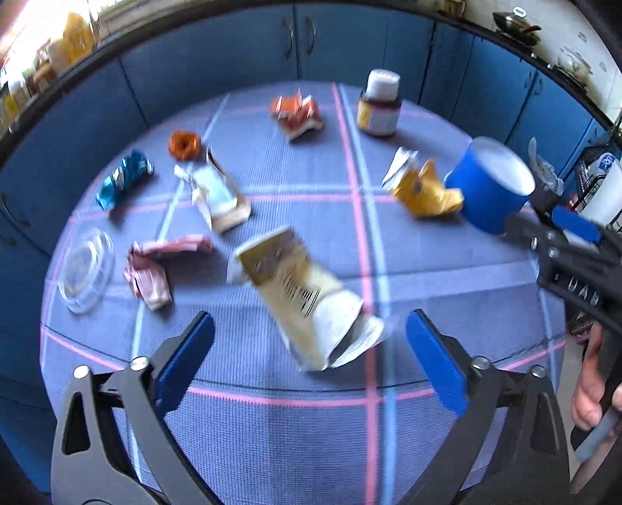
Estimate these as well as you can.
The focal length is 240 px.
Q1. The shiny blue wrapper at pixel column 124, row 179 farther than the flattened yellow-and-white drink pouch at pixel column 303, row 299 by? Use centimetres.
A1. Approximately 6.4 cm

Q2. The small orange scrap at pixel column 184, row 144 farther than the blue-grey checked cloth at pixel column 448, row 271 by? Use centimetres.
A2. Approximately 7.5 cm

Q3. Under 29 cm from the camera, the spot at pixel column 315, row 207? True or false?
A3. True

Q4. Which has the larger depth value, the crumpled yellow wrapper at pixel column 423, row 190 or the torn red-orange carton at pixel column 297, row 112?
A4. The torn red-orange carton

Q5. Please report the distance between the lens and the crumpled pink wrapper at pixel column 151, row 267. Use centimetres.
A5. Approximately 14.7 cm

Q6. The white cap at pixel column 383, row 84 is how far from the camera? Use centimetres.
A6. Approximately 17.8 cm

